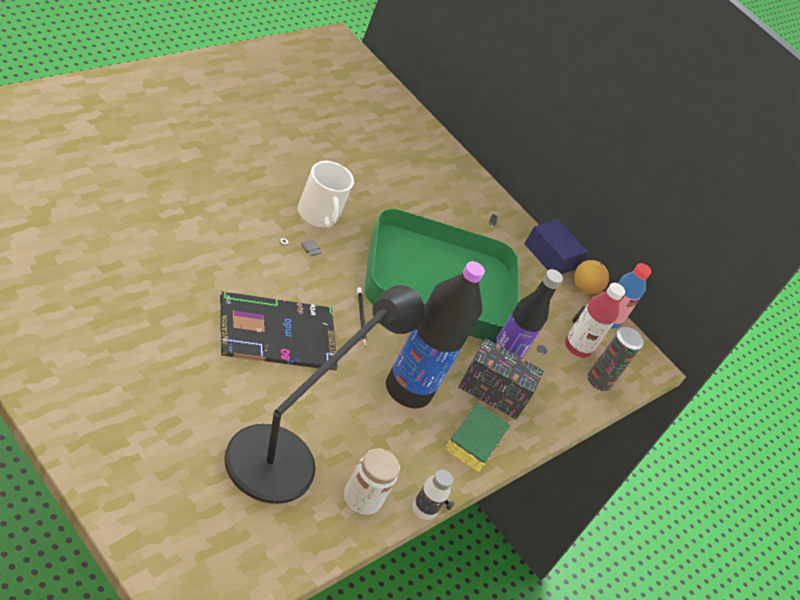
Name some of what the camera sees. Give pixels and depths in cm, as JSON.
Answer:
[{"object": "box", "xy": [555, 247], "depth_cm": 243.5}]

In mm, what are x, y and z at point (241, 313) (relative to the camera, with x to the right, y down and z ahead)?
(-274, 23, 2085)

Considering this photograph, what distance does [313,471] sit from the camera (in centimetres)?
190.2

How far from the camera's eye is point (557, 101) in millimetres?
2560

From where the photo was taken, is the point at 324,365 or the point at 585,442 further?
the point at 585,442

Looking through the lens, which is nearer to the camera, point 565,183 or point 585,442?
point 565,183

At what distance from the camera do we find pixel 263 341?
2059 mm

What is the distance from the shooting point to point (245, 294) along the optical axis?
6.996 ft

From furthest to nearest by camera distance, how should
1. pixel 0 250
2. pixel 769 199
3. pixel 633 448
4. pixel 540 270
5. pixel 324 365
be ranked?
pixel 633 448, pixel 540 270, pixel 769 199, pixel 0 250, pixel 324 365

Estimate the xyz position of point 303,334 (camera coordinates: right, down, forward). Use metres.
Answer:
(-0.168, 0.060, 2.101)

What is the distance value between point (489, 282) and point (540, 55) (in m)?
0.53

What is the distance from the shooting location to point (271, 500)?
6.048 feet

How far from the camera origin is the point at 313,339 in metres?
2.10

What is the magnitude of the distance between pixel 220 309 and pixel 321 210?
0.32m

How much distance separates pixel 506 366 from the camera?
211.4 centimetres

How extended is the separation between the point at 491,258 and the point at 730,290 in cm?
47.5

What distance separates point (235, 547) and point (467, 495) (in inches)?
16.42

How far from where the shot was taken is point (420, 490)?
192.5 cm
